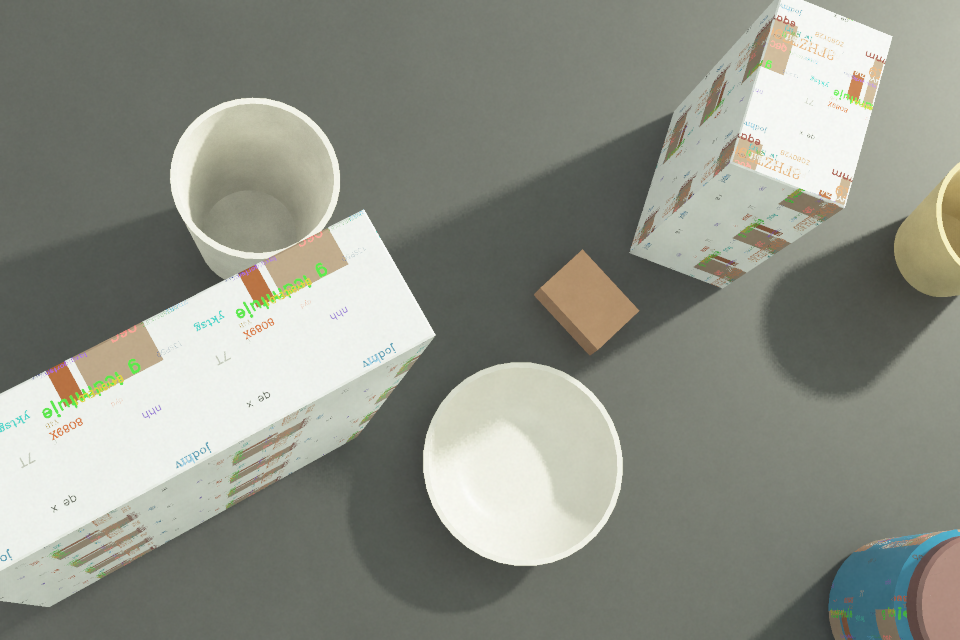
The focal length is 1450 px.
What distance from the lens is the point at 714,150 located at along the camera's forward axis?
731mm

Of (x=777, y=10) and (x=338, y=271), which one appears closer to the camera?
(x=338, y=271)

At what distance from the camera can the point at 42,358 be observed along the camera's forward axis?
2.565ft

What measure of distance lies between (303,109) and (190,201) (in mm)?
114

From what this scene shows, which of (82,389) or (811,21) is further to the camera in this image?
(811,21)

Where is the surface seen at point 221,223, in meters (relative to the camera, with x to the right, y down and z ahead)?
(-0.144, -0.054, 0.810)

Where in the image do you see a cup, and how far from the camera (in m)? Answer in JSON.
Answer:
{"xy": [253, 181], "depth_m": 0.806}

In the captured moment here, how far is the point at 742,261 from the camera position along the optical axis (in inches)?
31.77

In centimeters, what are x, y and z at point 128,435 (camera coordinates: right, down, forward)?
(-12.0, 3.9, 49.6)

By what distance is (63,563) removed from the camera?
0.575 m

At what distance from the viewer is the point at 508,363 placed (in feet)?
2.609

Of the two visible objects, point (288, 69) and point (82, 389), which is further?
point (288, 69)

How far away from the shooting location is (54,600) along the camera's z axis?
2.402ft

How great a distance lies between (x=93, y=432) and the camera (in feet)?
1.622

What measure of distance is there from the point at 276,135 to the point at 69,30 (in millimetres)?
162

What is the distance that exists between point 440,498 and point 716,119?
0.248 m

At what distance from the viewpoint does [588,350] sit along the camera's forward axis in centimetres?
83.3

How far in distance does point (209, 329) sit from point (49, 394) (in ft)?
0.190
